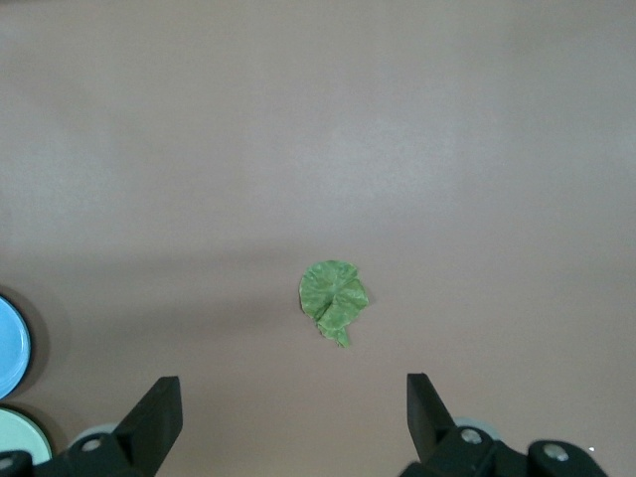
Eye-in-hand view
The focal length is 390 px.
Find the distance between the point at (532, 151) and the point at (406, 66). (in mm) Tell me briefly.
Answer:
Just about 242 mm.
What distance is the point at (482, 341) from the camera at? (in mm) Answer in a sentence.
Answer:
The point at (482, 341) sits about 639 mm away.
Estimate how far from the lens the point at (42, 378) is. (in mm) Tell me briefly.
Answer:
630 mm or so.
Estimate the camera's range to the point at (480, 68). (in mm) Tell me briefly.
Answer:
About 595 mm from the camera.
